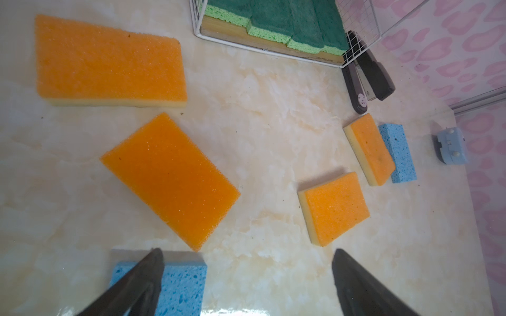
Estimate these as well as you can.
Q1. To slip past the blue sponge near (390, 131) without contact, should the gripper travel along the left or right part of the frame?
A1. Left

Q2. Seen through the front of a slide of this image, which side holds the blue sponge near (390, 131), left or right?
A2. Right

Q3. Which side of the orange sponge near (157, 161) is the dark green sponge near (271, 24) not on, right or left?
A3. Left

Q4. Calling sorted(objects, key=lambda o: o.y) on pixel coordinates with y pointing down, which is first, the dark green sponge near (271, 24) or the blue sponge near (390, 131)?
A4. The dark green sponge

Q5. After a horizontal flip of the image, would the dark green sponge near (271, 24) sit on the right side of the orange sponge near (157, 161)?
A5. No

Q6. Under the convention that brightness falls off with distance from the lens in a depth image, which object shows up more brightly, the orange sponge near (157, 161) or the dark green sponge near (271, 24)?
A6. The orange sponge

